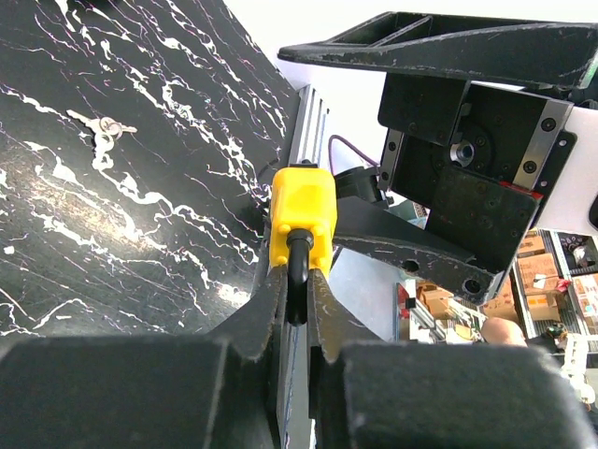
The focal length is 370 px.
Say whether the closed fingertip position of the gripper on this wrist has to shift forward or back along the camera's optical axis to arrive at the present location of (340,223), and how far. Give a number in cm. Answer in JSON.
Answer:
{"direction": "forward", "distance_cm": 5.4}

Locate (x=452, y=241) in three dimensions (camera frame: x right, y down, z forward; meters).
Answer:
(0.085, 0.008, 0.203)

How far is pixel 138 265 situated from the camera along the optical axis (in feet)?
1.170

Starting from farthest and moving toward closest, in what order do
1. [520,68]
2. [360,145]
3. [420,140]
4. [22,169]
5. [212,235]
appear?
[360,145], [212,235], [22,169], [420,140], [520,68]

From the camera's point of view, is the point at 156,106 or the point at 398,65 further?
the point at 156,106

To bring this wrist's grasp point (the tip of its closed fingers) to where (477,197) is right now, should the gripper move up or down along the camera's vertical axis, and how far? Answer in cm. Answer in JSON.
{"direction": "up", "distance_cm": 3.5}

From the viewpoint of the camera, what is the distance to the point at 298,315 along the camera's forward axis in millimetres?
126

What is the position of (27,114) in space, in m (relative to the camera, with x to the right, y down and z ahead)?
(-0.231, -0.096, 0.305)

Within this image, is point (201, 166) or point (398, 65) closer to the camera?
point (398, 65)

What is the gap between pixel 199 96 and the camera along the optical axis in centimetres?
48.7

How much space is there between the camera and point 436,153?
214 mm

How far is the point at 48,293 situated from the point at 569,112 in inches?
14.11

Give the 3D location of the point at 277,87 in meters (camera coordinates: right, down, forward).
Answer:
(-0.043, -0.258, 0.668)

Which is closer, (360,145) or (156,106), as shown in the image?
(156,106)

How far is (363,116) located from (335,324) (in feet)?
2.713

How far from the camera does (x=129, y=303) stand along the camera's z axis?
1.113 feet

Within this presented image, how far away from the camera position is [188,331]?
386 millimetres

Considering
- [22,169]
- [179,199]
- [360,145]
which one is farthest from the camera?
[360,145]

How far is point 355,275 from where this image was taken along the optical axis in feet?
2.437

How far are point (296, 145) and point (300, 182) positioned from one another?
0.534m

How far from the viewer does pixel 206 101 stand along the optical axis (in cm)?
49.6

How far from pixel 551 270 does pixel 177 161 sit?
4.148 meters

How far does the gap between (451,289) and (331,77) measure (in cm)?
67.9

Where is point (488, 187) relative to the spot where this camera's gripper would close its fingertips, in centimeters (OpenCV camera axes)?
(9.6, -4.0, 3.3)

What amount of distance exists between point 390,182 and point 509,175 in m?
0.069

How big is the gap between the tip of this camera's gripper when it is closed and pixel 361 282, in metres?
0.626

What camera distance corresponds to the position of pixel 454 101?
7.23 inches
